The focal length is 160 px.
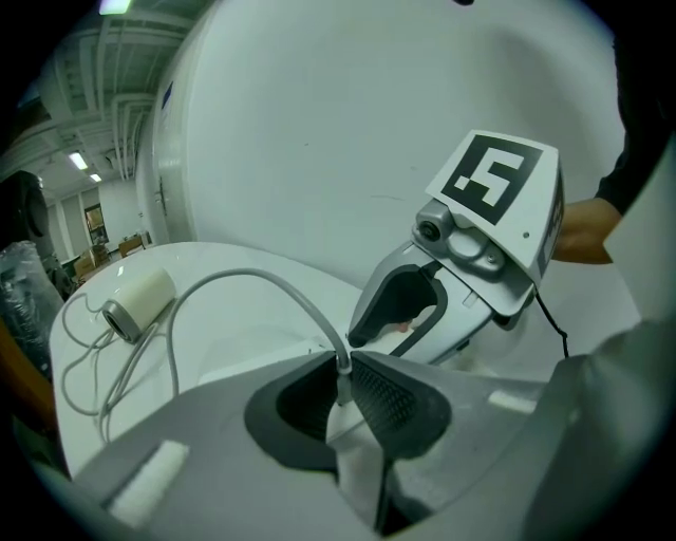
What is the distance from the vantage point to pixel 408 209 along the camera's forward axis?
229 millimetres

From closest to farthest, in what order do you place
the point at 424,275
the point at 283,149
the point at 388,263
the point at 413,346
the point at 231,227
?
the point at 413,346 < the point at 424,275 < the point at 388,263 < the point at 283,149 < the point at 231,227

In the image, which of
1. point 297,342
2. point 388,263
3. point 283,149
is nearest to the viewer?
point 388,263

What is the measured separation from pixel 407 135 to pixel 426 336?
26.2 centimetres

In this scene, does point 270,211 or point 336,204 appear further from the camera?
point 270,211

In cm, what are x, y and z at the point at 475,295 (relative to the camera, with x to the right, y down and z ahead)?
(8.6, 1.5, 8.3)

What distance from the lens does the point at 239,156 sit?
32.5 cm

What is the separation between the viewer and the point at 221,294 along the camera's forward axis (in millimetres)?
242

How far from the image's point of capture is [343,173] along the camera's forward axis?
0.813 ft

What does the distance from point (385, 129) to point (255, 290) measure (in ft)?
1.113

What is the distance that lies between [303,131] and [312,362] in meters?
0.357

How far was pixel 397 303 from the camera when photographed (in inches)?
6.07

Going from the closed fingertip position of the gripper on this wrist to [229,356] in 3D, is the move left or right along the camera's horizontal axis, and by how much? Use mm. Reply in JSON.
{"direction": "left", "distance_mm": 135}

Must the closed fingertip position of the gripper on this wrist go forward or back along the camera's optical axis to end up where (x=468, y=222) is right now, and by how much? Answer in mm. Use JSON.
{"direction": "back", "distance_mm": 28}

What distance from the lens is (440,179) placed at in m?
0.099

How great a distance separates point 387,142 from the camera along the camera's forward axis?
199 millimetres

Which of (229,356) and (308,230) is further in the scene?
(308,230)

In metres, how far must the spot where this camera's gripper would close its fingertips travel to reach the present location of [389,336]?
0.069

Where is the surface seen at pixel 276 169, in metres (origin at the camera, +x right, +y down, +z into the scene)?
(-0.137, -0.221, 0.298)

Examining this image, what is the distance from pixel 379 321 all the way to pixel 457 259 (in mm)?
91

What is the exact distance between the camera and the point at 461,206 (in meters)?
0.083

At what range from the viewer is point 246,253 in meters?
0.398

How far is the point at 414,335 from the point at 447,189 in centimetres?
10.5

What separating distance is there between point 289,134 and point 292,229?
0.659ft

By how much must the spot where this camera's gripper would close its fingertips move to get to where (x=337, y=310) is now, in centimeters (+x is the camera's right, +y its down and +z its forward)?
(-1.2, 0.6, 13.3)

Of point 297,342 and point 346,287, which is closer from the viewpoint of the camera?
point 297,342

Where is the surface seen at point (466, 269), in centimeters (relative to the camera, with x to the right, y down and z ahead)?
(8.4, -0.1, 9.1)
